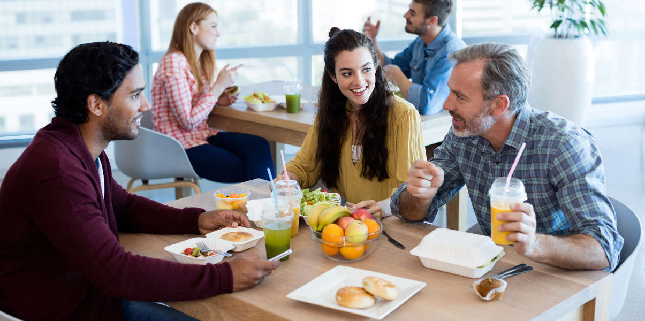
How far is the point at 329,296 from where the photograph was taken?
1346 mm

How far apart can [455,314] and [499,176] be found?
654mm

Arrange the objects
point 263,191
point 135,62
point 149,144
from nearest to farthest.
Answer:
point 135,62 < point 263,191 < point 149,144

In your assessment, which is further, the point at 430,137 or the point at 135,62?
the point at 430,137

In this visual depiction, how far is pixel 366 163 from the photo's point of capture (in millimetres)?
2336

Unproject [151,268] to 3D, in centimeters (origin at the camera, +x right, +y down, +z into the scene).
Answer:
(-38, 24, 141)

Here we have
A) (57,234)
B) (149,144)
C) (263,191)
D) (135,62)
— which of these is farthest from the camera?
(149,144)

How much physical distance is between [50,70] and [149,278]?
392 cm

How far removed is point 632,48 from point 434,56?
3.86 meters

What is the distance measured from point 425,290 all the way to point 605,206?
1.71 feet

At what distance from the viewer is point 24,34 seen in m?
4.65

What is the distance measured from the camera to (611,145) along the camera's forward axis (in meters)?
5.45

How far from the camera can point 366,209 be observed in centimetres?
186

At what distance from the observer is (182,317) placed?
167 centimetres

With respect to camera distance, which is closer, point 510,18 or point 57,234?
point 57,234

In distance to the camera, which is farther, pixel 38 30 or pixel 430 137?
pixel 38 30

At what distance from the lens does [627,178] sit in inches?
178

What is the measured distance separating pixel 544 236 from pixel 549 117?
45 cm

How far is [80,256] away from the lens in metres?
1.38

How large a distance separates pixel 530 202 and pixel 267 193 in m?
0.83

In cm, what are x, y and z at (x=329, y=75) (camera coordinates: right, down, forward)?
(3, -33, 247)

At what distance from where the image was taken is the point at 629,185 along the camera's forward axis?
439cm

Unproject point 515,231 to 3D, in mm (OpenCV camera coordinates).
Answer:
(419, 155, 1376)
